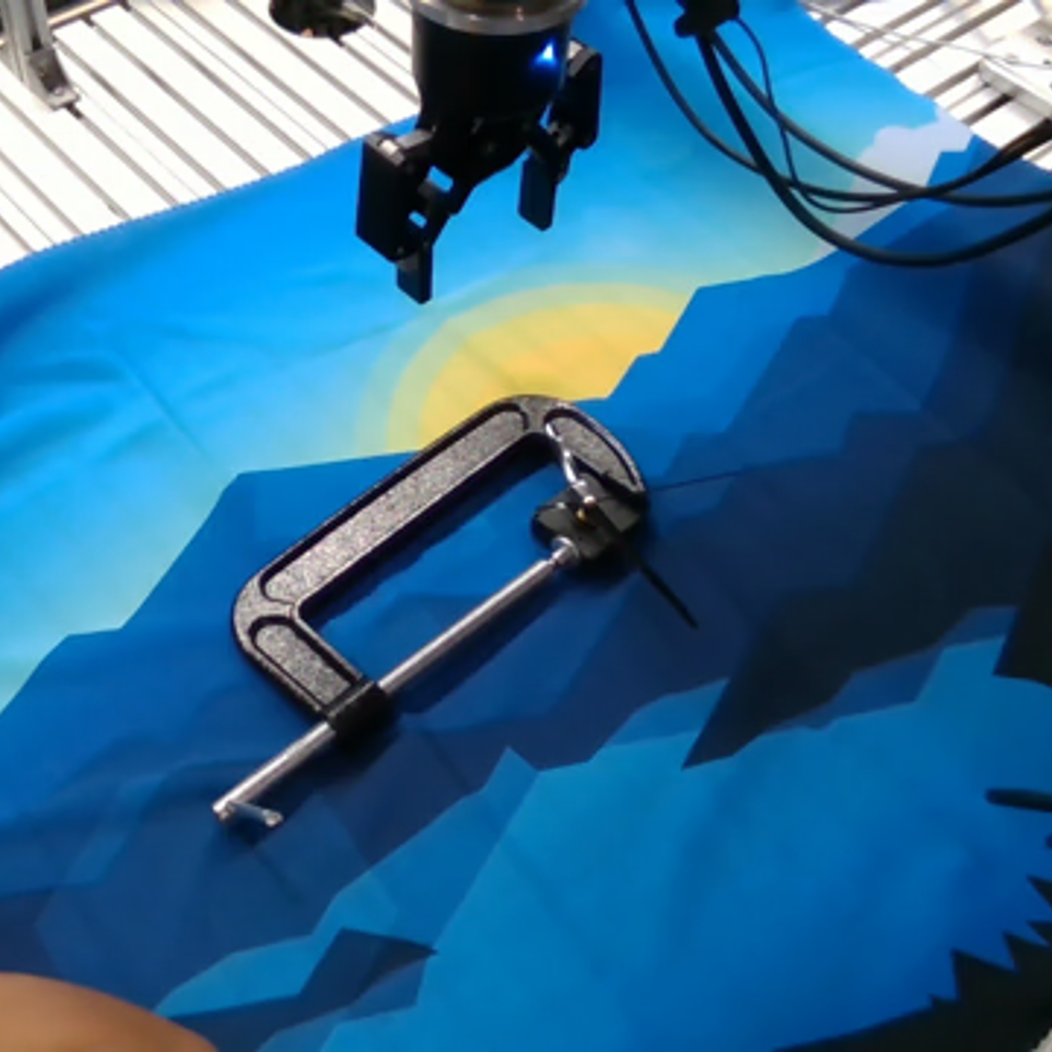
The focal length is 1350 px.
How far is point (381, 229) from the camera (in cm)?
67.2
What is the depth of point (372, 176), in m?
0.654
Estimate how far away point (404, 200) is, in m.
0.655
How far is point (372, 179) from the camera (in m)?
0.655
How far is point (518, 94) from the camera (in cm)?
62.7
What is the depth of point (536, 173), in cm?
74.0
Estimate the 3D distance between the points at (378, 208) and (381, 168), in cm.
3.4
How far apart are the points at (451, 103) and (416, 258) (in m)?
0.090
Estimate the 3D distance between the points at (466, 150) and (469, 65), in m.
0.056
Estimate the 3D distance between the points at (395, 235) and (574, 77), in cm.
13.1
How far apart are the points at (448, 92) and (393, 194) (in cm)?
5.4
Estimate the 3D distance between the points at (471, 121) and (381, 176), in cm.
5.1
